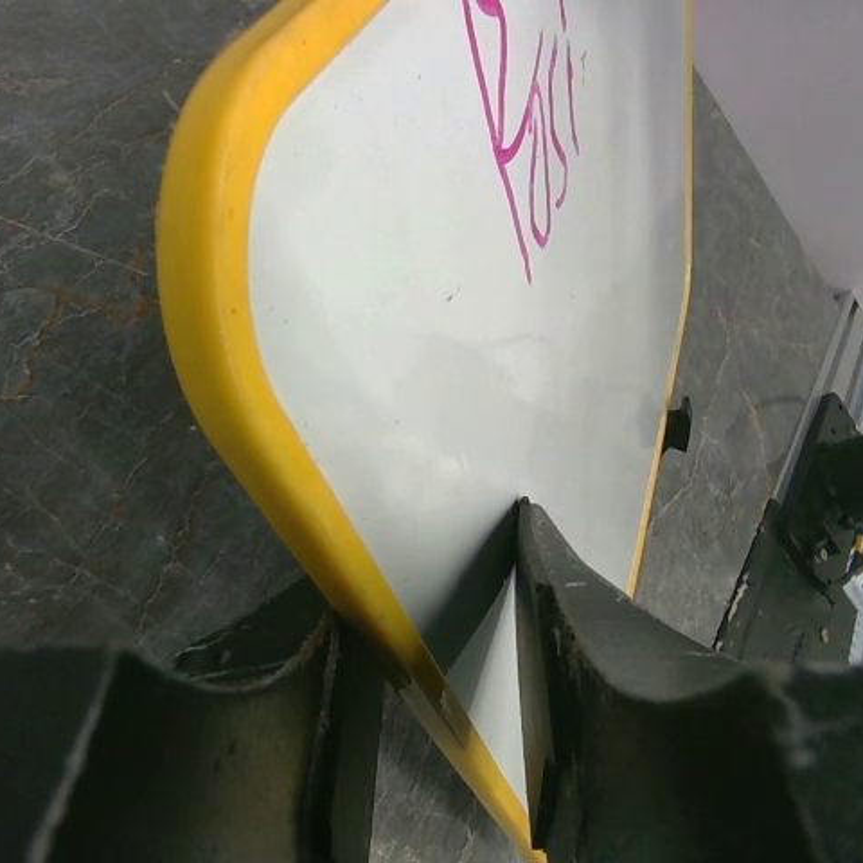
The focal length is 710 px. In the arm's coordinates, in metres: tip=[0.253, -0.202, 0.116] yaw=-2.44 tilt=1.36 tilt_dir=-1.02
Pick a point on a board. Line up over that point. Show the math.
Board: at (423, 207)
Spot straight below the gripper: (449, 525)
Gap right in the picture: about -0.041 m
Gap up in the picture: about 0.026 m
Picture right, in the arm's axes = (cos(yaw), sin(yaw)) = (cos(-2.44), sin(-2.44)) = (-0.764, -0.645)
Picture up, in the arm's axes = (-sin(yaw), cos(yaw)) = (0.645, -0.764)
Move = gap right * picture right + gap up * picture up = -0.041 * (-0.764, -0.645) + 0.026 * (0.645, -0.764) = (0.048, 0.007) m
Goal = tip + move = (0.253, -0.202) + (0.048, 0.007) = (0.301, -0.195) m
Length of the move = sqrt(0.048^2 + 0.007^2) = 0.049 m
Lined up before the move (within 0.02 m)? 0.049 >= 0.02, so no
